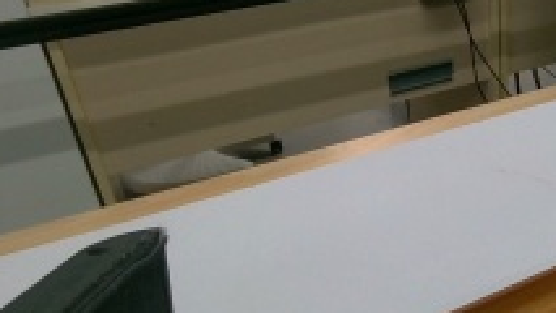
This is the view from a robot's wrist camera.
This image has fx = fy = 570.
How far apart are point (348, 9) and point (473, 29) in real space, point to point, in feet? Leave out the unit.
1.3
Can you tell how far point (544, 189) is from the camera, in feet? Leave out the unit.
1.1
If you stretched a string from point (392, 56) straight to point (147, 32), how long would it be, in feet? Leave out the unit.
2.0
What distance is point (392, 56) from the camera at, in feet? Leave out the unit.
5.0
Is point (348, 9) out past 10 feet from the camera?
no
